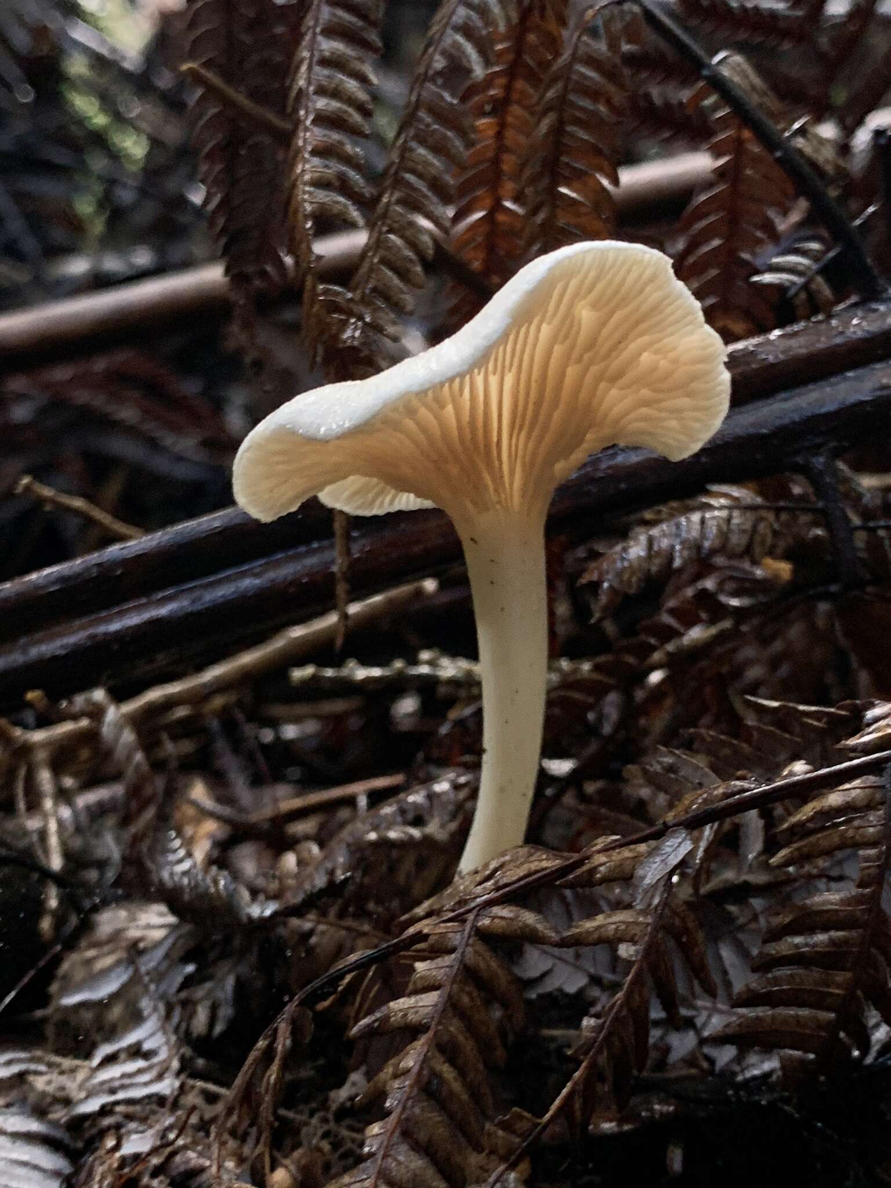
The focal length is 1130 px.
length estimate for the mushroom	2.4 inches
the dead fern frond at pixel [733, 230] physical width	0.5 inches
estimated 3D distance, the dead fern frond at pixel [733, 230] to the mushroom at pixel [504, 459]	1.9 inches
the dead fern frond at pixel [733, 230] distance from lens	5.2 inches
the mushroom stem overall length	1.3 inches
